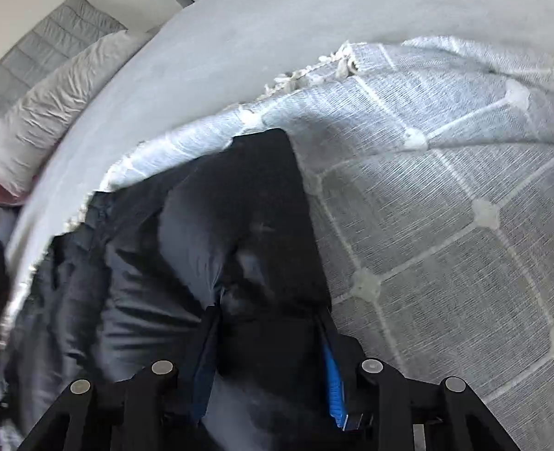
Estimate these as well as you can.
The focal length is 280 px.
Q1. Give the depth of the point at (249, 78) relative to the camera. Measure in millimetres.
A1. 270 millimetres.

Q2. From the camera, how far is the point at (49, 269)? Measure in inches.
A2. 11.5 inches.

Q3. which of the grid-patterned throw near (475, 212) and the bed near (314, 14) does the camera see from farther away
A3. The bed.

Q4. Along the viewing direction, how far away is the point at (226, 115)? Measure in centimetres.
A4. 19.6 centimetres.

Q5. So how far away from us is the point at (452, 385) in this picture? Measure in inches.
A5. 2.4 inches.

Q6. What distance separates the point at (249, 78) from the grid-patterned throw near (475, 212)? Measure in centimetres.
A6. 25.0 centimetres.

